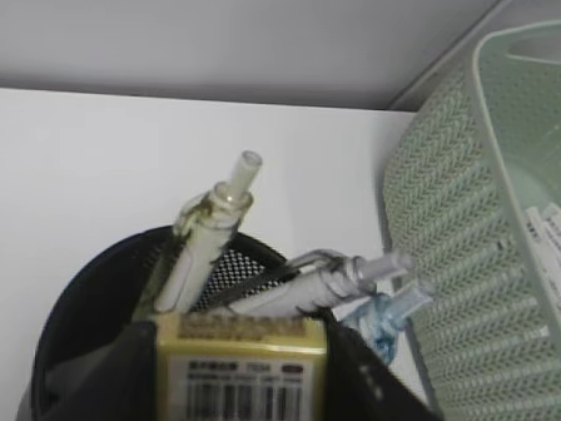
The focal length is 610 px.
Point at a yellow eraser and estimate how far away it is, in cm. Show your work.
Pixel: (241, 379)
Opposite edges: (158, 378), (323, 383)
Span in pixels = √((323 − 158)² + (383 − 378)²) = 165 px
Actual span ≈ 3.0 cm
Depth = focal length × actual span ÷ span in pixels = 610 × 3.0 ÷ 165 = 11.1 cm
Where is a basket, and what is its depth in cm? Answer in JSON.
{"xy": [519, 133], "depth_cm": 33.2}
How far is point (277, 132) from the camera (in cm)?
31.5
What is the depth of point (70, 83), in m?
0.288
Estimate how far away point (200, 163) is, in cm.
29.1
